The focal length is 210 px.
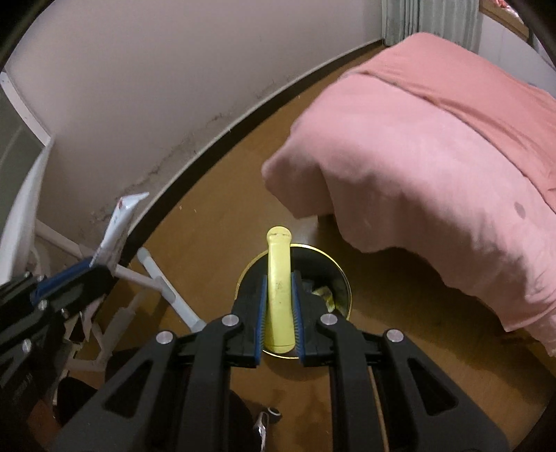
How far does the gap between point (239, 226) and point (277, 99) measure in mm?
782

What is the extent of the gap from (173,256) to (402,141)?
85.2 centimetres

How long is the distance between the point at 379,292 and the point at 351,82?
61.7cm

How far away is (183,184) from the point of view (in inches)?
35.12

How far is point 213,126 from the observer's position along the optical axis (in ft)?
2.841

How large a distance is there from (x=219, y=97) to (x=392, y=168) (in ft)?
2.739

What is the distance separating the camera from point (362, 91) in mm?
407

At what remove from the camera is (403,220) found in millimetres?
314

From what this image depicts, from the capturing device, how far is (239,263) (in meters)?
0.735

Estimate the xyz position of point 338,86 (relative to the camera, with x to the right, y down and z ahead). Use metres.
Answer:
(0.149, -0.356, 0.436)

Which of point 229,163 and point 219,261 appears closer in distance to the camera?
point 219,261

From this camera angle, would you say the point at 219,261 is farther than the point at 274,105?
No

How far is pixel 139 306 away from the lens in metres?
0.719

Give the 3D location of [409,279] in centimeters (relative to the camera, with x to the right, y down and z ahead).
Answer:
(43.1, 17.0, 59.9)

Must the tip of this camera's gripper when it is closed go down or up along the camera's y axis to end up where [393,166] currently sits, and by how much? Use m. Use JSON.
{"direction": "up", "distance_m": 0.130}

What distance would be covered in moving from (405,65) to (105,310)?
1.650 metres

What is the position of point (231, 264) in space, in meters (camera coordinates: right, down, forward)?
(-0.170, 0.129, 0.739)

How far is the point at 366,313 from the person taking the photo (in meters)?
0.585

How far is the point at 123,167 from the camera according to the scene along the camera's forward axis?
62.7cm

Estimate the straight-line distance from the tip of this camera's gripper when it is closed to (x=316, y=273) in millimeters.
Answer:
444

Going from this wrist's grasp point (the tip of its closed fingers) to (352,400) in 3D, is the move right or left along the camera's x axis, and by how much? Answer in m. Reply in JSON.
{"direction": "right", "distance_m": 0.018}

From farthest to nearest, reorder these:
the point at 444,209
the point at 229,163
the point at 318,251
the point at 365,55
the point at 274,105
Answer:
the point at 365,55 → the point at 274,105 → the point at 229,163 → the point at 318,251 → the point at 444,209

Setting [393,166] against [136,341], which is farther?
[136,341]

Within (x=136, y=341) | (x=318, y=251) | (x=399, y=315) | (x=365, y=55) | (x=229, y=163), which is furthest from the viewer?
(x=365, y=55)

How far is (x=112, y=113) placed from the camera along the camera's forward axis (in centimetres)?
47.6

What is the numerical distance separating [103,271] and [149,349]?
6.4 cm

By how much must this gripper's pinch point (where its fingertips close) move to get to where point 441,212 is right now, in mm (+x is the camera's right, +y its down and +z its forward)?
(244, -60, 125)
